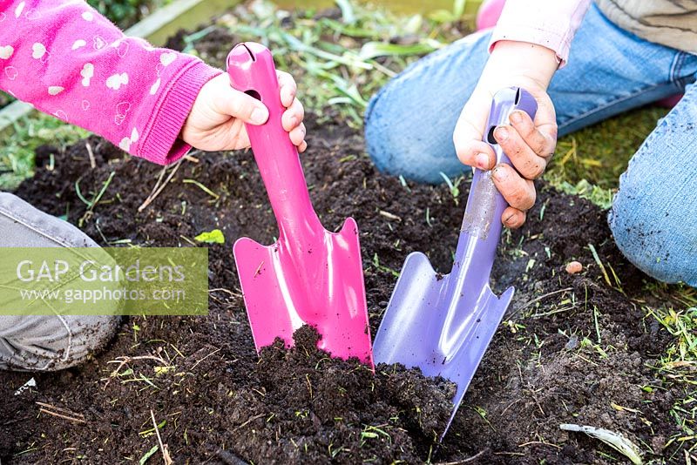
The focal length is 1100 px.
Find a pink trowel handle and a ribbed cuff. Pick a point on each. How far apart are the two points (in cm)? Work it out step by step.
Pink trowel handle: pixel (273, 143), depth ≈ 63.1 cm
Ribbed cuff: pixel (174, 114), depth ≈ 64.3 cm
Offset across the image ≈ 6.1 cm
Depth offset = 64.3 - 63.1 = 1.2 cm
Total distance = sqrt(offset across the image^2 + depth offset^2) = sqrt(6.1^2 + 1.2^2) = 6.2 cm
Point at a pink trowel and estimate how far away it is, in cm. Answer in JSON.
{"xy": [301, 243], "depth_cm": 65.8}
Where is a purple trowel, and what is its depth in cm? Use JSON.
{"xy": [462, 293], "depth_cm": 65.7}
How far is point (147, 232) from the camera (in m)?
0.752
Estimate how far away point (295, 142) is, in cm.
63.9
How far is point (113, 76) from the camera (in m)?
0.646
